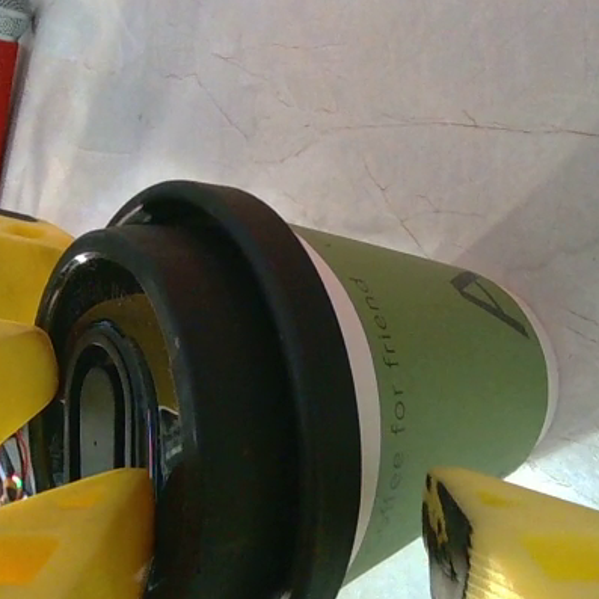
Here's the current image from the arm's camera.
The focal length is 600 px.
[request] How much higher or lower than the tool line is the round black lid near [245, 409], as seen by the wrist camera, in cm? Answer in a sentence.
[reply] In the eye-in-hand camera, the up/down gap between the gripper's aim and the round black lid near [245, 409] is 1.9 centimetres up.
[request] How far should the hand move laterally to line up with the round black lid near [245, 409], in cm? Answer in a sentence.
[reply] Seen from the wrist camera, the round black lid near [245, 409] is offset from the fingertips by 0.6 centimetres to the left.
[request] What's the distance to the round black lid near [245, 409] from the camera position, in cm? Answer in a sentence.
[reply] The distance between the lens and the round black lid near [245, 409] is 8.2 centimetres.
